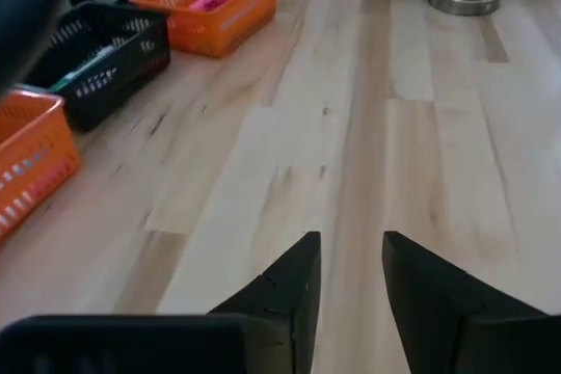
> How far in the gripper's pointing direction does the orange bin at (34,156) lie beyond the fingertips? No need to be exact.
The orange bin at (34,156): 5 inches.
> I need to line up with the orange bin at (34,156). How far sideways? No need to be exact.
Maybe 8 inches to the left.
